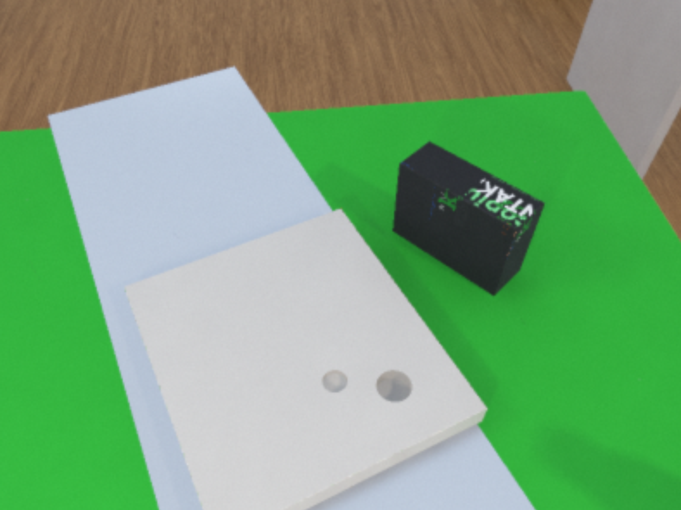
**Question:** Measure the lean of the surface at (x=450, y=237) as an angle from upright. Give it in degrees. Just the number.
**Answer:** 0

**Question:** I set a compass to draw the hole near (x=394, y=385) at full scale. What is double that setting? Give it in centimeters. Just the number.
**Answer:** 2.3

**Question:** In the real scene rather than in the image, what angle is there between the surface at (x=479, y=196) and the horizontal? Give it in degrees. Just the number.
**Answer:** 1

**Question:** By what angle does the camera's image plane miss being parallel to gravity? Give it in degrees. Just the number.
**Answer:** 48

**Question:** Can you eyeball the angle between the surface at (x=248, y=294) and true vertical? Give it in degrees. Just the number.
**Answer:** 90

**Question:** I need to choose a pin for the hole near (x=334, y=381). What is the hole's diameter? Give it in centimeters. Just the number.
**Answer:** 1.7

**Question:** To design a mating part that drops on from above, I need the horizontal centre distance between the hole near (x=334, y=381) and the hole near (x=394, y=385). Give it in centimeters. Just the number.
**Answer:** 3.9

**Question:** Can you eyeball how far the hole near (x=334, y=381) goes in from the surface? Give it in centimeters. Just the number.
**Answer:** 0.5

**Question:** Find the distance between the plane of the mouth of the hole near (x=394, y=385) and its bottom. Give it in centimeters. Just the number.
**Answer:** 1.1

